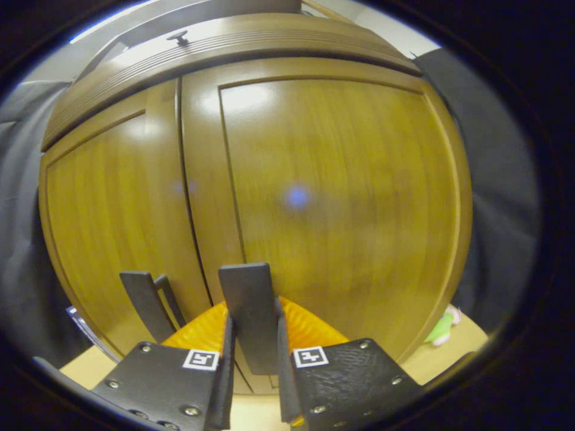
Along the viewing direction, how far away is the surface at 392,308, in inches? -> 6.1
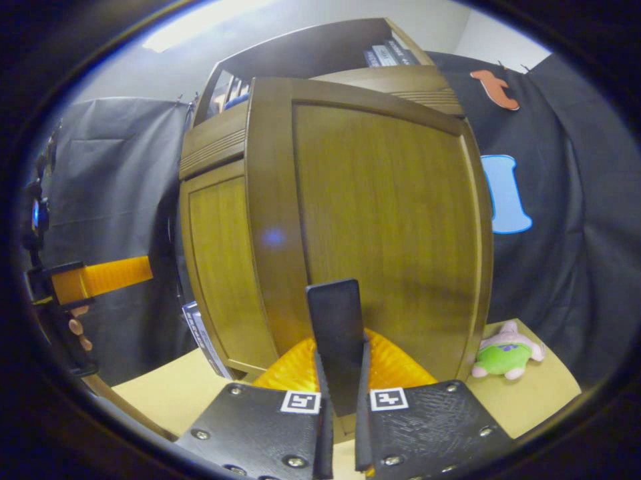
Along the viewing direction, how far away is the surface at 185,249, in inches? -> 15.4
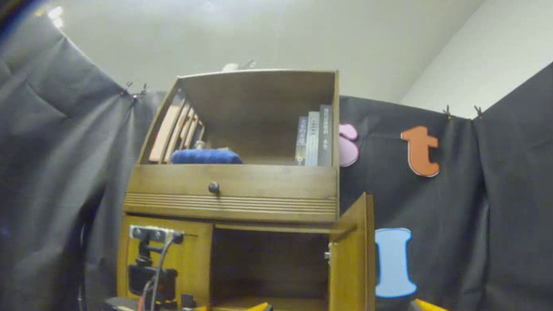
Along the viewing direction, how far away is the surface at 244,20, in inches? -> 82.0
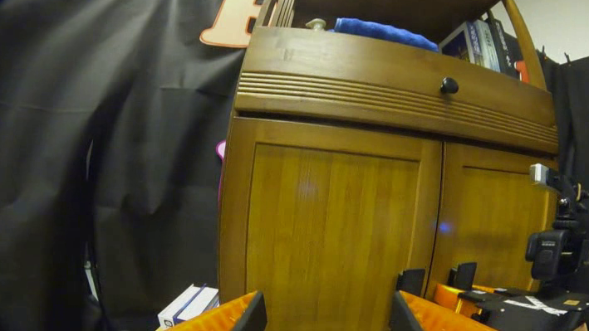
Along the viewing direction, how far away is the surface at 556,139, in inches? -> 11.7
